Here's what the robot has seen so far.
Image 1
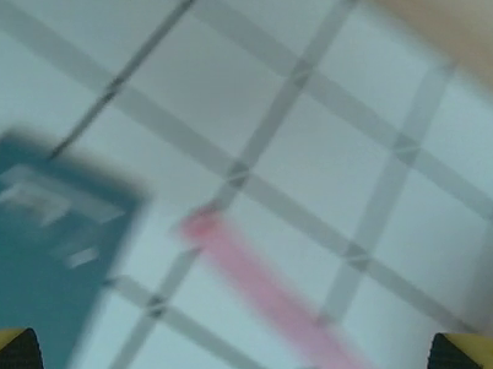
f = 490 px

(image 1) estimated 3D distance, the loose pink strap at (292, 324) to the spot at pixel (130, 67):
20 centimetres.
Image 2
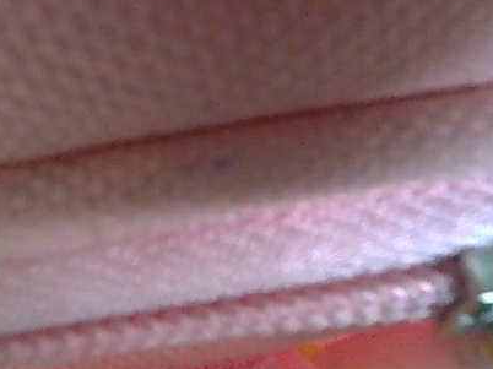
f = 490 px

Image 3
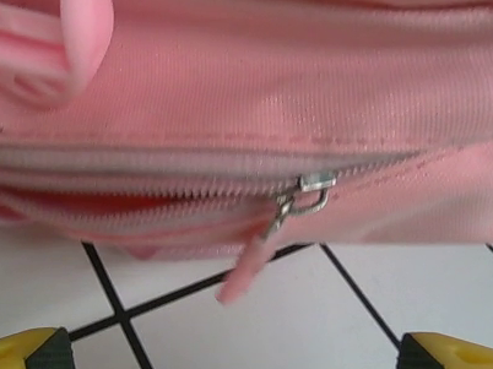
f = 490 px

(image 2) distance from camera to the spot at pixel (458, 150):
6 centimetres.
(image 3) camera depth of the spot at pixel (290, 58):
11 centimetres.
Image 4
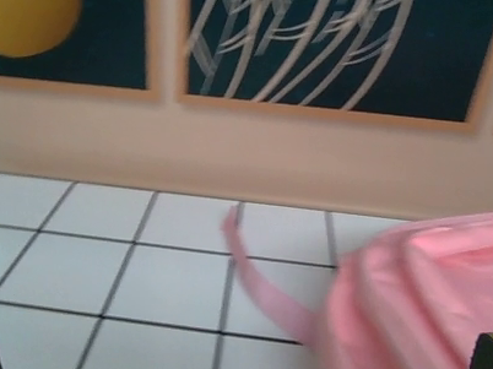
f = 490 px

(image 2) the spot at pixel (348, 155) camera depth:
6 centimetres.
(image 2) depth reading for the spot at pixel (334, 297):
8 centimetres.
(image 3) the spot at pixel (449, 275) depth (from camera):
24 centimetres.
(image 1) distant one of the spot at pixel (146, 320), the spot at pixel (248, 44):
The spot at pixel (248, 44).
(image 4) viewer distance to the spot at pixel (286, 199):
58 centimetres.
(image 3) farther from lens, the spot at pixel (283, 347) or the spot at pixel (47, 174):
The spot at pixel (283, 347).
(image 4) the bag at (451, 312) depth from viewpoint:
29 centimetres.
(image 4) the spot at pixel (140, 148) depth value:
57 centimetres.
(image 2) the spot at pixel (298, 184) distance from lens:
6 centimetres.
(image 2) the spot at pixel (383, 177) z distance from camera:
6 centimetres.
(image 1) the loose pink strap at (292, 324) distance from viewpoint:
31 centimetres.
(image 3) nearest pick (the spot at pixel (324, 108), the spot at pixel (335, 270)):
The spot at pixel (324, 108).
